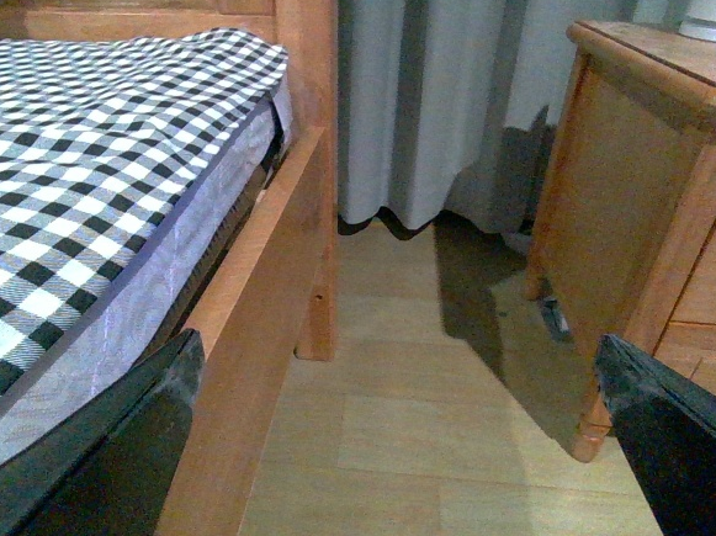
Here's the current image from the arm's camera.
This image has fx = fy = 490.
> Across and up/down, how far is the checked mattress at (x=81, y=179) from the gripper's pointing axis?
145 millimeters to the left, 24 millimeters down
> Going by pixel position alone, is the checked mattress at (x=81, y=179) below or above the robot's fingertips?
above
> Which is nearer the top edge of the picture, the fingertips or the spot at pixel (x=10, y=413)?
the fingertips
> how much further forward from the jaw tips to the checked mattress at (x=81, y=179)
153 millimeters
